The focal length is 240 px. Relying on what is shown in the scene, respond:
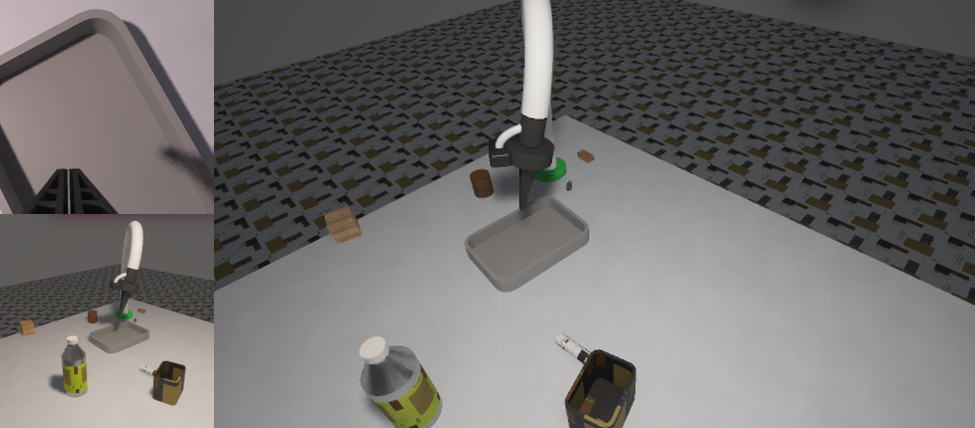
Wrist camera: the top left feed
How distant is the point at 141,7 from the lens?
0.245 meters

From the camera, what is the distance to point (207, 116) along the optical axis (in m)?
0.239

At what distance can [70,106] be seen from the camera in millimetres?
221

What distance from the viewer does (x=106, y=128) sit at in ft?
0.729

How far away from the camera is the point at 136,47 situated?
20.6 centimetres

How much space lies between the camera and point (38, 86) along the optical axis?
21.9 centimetres

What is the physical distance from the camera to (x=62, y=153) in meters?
0.214
